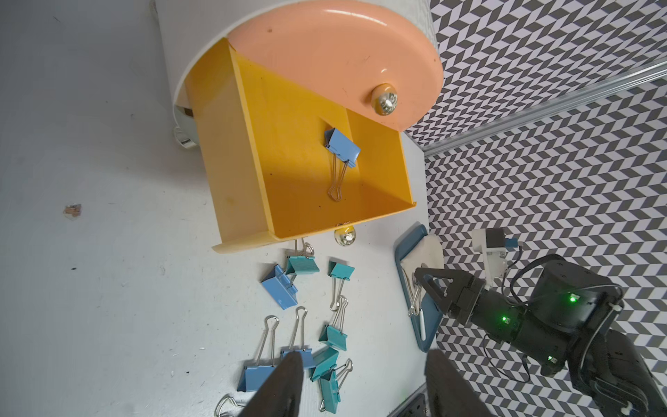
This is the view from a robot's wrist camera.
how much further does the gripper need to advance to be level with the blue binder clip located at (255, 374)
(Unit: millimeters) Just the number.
112
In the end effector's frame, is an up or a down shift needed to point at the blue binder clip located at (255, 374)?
down
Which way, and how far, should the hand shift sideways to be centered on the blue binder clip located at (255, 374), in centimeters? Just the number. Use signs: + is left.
11.8
